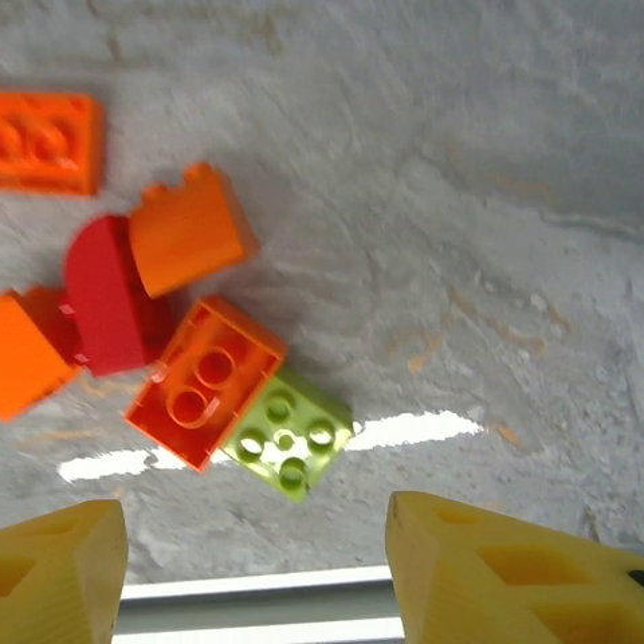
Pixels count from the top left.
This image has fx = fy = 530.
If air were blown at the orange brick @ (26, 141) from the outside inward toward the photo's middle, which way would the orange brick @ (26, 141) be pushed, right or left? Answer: right
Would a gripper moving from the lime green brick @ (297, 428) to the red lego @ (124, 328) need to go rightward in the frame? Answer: no
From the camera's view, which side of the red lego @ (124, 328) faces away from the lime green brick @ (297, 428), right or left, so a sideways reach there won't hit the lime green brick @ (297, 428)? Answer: left
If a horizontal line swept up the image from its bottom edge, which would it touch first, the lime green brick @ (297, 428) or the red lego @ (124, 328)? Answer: the lime green brick
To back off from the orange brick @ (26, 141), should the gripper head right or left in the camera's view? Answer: right
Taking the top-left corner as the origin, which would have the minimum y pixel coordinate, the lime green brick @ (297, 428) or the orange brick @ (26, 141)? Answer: the orange brick
